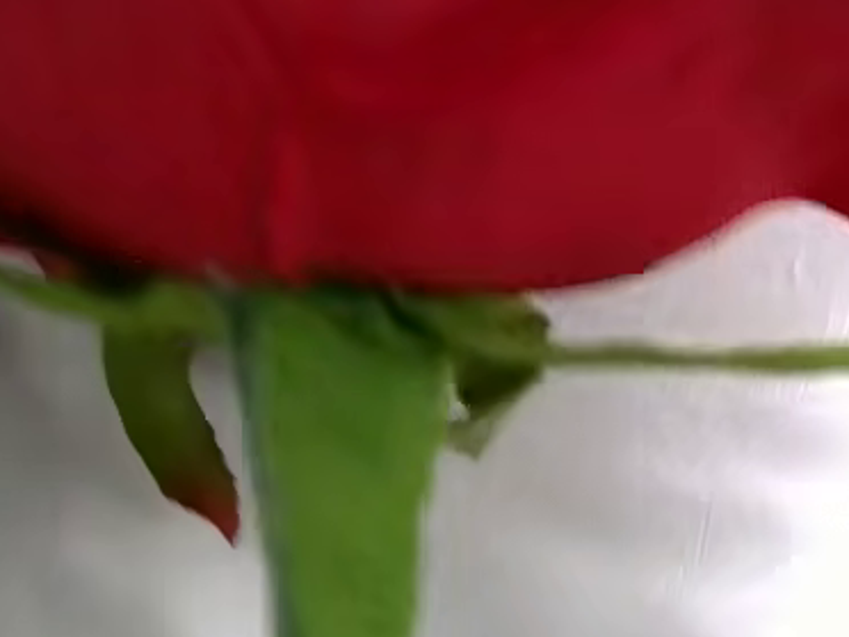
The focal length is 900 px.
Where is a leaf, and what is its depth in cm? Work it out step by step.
Location: (151, 386)
Opposite edges: (140, 331), (195, 512)
Size in pixels = √((195 − 140)² + (512 − 331)²) = 189 px
Real size ≈ 2.1 cm
Depth = focal length × real size ÷ size in pixels = 900 × 2.1 ÷ 189 = 10.0 cm
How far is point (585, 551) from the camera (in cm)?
10.1
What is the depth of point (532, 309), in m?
0.097
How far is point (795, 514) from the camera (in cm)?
10.1
